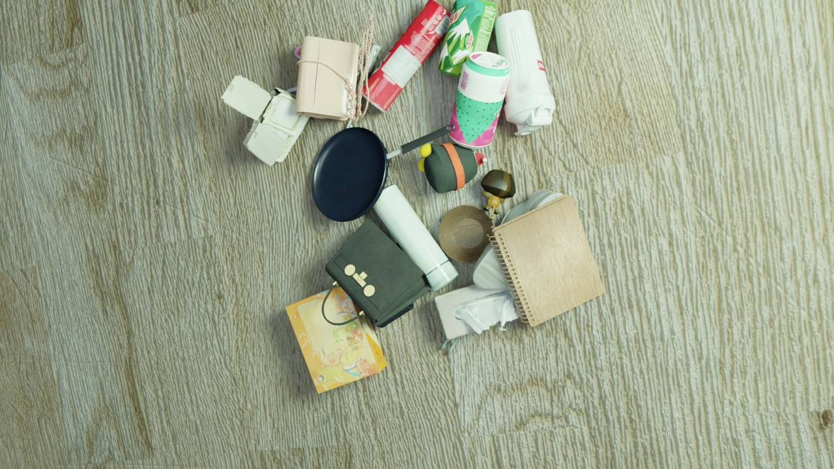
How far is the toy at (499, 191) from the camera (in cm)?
117.1
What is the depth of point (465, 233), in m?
1.187
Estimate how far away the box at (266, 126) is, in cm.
119.5
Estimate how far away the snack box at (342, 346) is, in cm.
125.2
